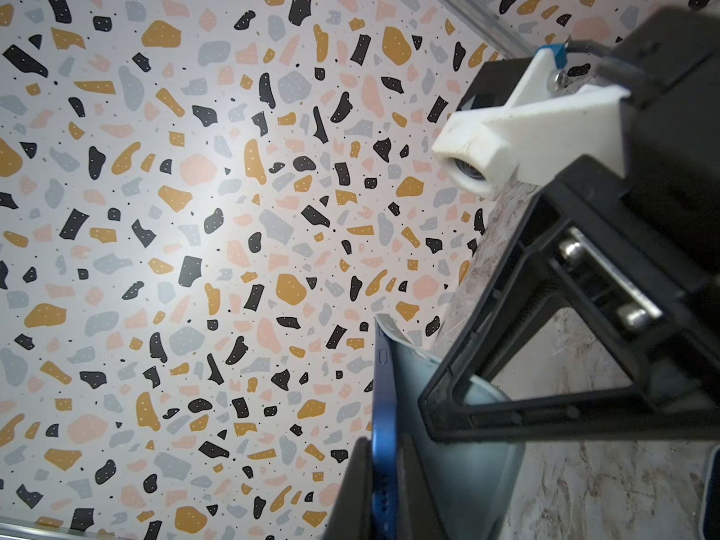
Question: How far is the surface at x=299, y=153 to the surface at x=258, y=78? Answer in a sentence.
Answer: The surface at x=299, y=153 and the surface at x=258, y=78 sit about 5.4 in from each other.

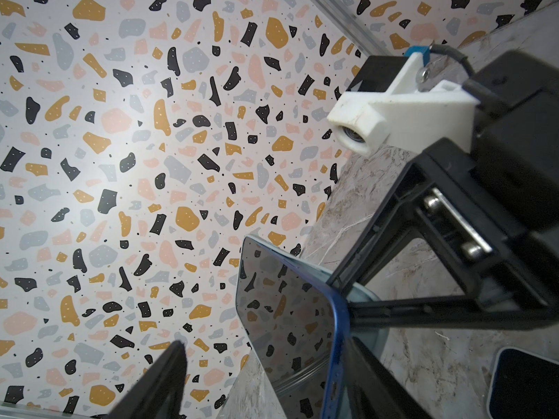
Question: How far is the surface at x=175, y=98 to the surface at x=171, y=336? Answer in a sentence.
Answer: The surface at x=175, y=98 and the surface at x=171, y=336 sit about 23.2 in from each other.

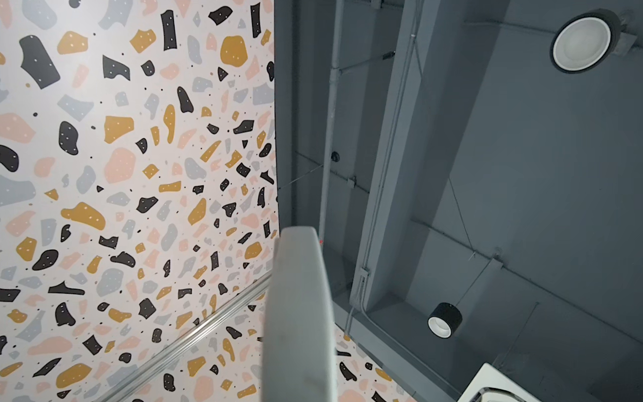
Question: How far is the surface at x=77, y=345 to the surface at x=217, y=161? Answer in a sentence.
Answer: The surface at x=77, y=345 and the surface at x=217, y=161 sit about 18.0 in from each other.

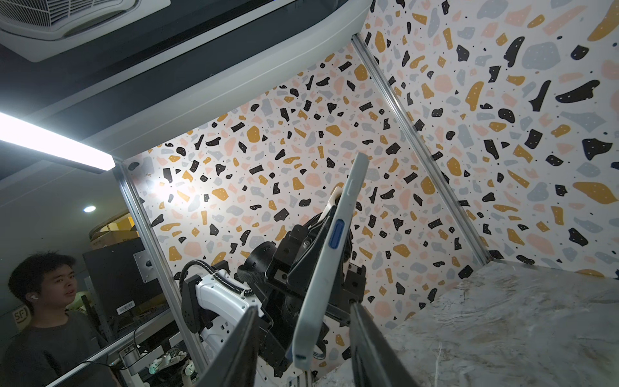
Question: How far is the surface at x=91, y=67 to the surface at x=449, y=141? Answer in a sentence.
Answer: The surface at x=91, y=67 and the surface at x=449, y=141 sit about 92.5 in from each other.

